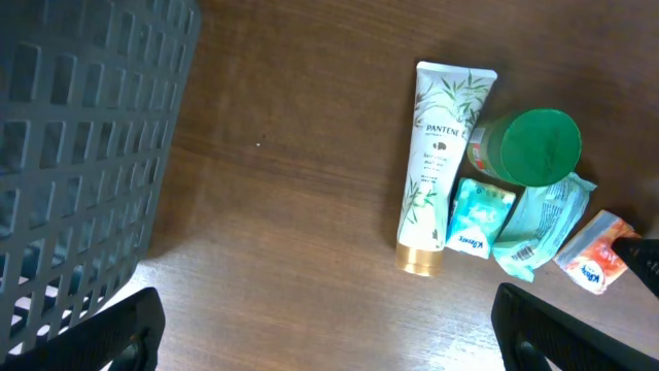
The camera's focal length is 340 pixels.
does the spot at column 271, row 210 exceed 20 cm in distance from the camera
yep
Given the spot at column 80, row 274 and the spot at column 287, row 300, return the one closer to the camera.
spot at column 80, row 274
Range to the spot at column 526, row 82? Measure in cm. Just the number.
34.5
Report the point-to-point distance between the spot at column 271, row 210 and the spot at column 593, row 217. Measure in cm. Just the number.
35.6
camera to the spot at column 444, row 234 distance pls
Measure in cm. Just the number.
33.5
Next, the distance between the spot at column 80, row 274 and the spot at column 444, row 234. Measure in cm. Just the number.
31.9
